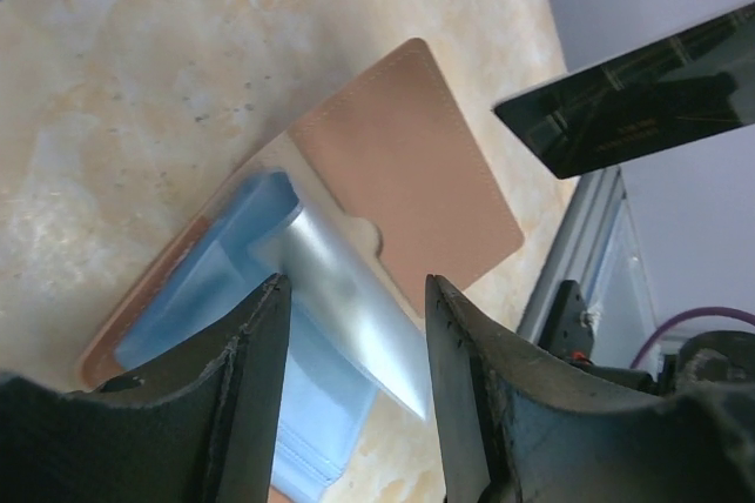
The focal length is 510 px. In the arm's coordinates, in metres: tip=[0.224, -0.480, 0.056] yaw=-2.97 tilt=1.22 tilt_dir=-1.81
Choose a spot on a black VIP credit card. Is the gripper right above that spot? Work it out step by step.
Black VIP credit card: at (752, 67)
Going straight down, the gripper lands at: (324, 288)
Error right in the picture ≈ 0.012 m
Error up in the picture ≈ 0.042 m
Picture right, in the arm's axes = (cos(yaw), sin(yaw)) = (cos(-2.97), sin(-2.97)) = (-0.985, -0.171)
Picture up, in the arm's axes = (-sin(yaw), cos(yaw)) = (0.171, -0.985)
Move = error right × picture right + error up × picture up = 0.012 × (-0.985, -0.171) + 0.042 × (0.171, -0.985) = (-0.005, -0.043) m
Goal = tip + move = (0.224, -0.480) + (-0.005, -0.043) = (0.219, -0.523) m
Length of the move = √((-0.005)² + (-0.043)²) = 0.043 m
Lined up (within 0.02 m)? 0.043 ≥ 0.02, so no
